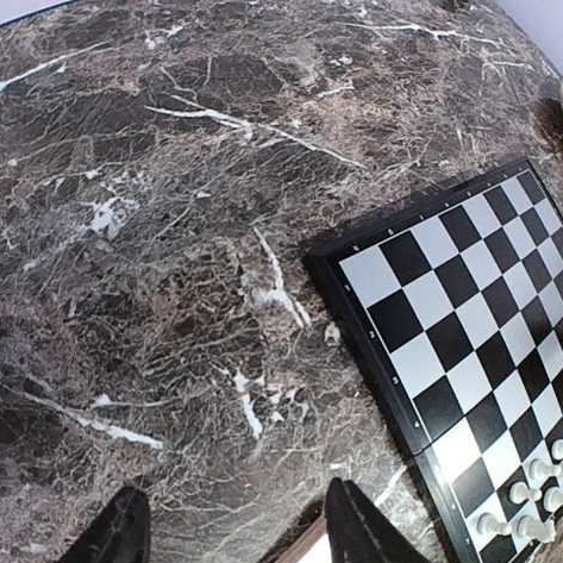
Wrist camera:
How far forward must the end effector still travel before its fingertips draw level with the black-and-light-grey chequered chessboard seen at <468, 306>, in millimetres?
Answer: About 162 mm.
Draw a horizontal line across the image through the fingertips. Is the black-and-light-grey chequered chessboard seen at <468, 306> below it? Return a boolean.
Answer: False.
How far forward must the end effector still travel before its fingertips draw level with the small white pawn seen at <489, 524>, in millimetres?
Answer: About 58 mm.
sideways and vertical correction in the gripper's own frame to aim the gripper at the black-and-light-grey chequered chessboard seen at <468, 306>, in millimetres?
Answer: It's 163 mm to the right and 27 mm down.
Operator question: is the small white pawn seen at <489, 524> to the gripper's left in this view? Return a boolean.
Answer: False
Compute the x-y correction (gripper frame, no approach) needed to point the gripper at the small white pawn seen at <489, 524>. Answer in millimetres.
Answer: The in-plane displacement from the gripper axis to the small white pawn seen at <489, 524> amounts to 169 mm to the right and 137 mm down.
